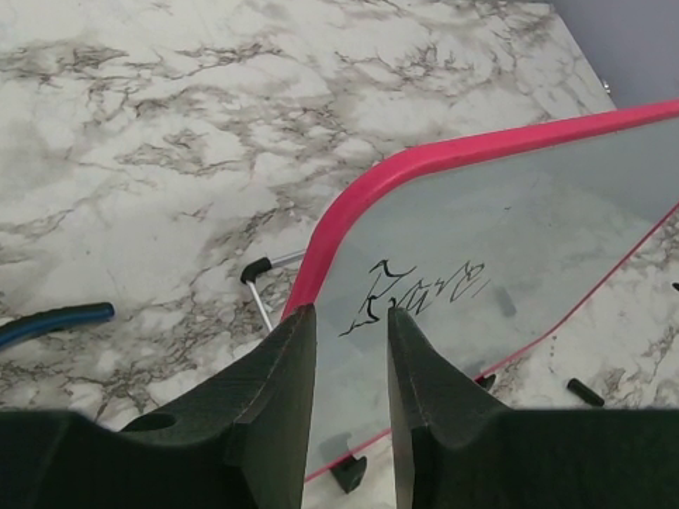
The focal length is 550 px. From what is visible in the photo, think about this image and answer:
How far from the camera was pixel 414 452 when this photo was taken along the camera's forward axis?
0.214ft

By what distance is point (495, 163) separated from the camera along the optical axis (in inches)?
6.30

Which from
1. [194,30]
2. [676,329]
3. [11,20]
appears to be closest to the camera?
[11,20]

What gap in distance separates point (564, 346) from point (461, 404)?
50.4cm

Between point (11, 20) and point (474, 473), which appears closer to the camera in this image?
point (474, 473)

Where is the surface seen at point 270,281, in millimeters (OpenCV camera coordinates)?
(-52, 21, 422)

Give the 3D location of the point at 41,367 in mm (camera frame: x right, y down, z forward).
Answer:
(-175, 67, 334)

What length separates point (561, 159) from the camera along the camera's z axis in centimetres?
18.7

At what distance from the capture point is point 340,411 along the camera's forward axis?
0.270 metres

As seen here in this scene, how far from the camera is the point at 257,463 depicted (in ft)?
0.255

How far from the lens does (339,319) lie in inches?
7.11

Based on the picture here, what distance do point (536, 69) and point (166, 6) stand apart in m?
0.484

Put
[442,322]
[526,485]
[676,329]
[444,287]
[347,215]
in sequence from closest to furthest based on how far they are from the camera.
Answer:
[526,485]
[347,215]
[444,287]
[442,322]
[676,329]

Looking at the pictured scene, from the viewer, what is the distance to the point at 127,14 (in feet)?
1.523

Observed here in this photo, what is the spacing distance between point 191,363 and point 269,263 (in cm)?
9.3

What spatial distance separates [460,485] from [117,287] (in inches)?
14.18

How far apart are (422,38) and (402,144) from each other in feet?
0.560

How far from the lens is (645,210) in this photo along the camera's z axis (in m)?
0.325

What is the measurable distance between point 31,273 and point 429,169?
0.303m

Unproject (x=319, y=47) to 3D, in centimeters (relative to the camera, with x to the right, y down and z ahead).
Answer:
(-1.9, -20.8, 55.2)

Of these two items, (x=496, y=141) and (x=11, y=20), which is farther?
(x=11, y=20)

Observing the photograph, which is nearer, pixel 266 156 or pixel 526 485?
pixel 526 485

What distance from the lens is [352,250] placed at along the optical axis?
0.150 metres
